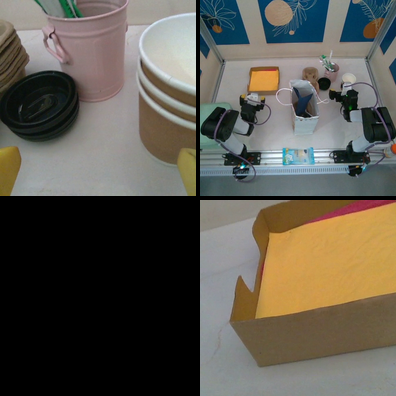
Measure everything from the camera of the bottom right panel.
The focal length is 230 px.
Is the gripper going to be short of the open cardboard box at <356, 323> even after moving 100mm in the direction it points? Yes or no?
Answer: no
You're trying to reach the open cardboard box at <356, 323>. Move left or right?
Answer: right
